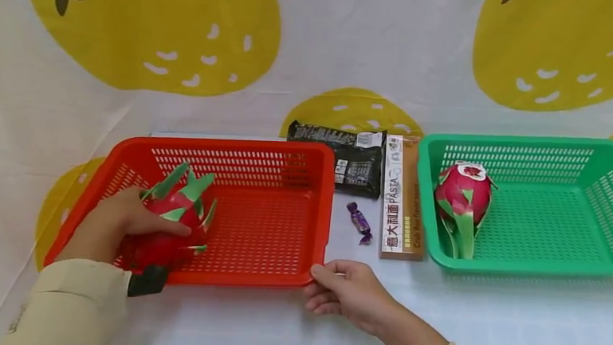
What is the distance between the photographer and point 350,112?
71.2cm

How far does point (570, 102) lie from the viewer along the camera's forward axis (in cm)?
59.7

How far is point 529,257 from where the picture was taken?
1.755 ft

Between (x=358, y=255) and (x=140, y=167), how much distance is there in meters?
0.392

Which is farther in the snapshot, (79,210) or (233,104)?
(233,104)

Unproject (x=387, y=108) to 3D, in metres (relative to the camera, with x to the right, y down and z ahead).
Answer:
(0.153, -0.133, 0.691)

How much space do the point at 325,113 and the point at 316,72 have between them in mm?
94

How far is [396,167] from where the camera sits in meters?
0.656

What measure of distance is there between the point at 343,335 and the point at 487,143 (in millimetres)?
417

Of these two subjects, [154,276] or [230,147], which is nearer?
[154,276]

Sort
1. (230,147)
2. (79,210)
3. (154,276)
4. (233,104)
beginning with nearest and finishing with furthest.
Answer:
(154,276), (79,210), (230,147), (233,104)

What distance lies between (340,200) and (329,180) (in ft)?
0.381

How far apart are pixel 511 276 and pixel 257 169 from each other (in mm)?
453

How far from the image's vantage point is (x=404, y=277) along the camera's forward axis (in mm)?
542

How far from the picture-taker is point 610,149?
55.4 cm

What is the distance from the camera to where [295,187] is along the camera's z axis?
2.201ft

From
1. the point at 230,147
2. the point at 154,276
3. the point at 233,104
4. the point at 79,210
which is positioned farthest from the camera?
the point at 233,104

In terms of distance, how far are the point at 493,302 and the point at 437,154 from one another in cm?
27.7

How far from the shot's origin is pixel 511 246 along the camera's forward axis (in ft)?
1.820

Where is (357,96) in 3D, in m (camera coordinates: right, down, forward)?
(0.095, -0.154, 0.681)

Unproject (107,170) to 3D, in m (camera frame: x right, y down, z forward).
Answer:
(-0.296, 0.000, 0.610)

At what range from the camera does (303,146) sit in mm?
629
